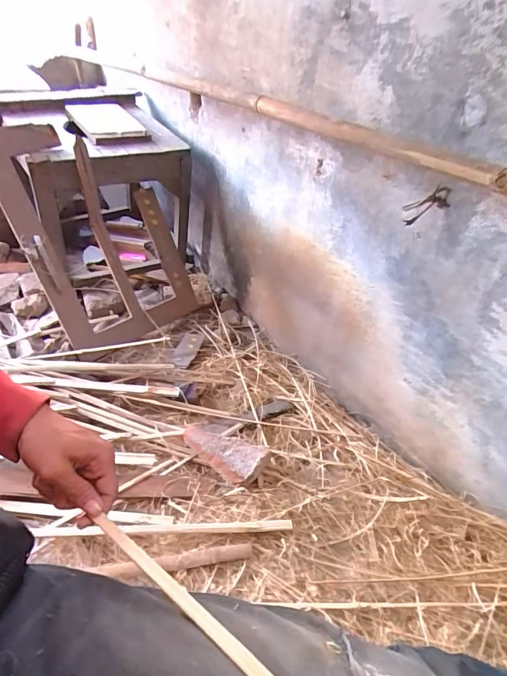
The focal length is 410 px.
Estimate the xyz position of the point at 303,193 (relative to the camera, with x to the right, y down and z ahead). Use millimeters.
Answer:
(114, -331, 943)

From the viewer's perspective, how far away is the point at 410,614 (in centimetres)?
68.9

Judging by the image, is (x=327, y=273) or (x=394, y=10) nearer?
(x=394, y=10)

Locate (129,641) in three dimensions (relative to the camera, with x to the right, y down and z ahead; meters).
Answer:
(-0.104, 0.256, 0.348)

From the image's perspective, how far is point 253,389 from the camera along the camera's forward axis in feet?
3.512

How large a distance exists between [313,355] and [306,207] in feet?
1.265

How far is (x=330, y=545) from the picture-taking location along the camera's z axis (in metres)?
0.773

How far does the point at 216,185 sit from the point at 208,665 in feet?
3.828

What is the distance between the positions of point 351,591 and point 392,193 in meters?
0.712

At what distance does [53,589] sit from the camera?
38.2 centimetres

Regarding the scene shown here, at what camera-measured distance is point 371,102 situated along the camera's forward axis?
735mm

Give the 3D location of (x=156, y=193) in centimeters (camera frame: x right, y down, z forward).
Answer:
(-29.5, -44.0, 125.6)

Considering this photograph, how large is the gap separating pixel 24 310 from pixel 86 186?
419 millimetres

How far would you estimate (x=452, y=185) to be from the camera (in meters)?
0.655

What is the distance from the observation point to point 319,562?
74.7 cm

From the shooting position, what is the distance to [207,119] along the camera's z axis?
3.825 feet

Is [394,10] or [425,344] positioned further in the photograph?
[425,344]

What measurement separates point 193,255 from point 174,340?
387 millimetres

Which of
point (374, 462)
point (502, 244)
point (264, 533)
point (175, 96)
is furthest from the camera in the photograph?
point (175, 96)

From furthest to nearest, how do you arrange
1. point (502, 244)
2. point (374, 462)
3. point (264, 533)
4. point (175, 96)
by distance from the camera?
point (175, 96)
point (374, 462)
point (264, 533)
point (502, 244)

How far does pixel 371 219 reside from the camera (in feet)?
2.636

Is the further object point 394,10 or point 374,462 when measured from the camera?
point 374,462

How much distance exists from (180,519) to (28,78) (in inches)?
74.33
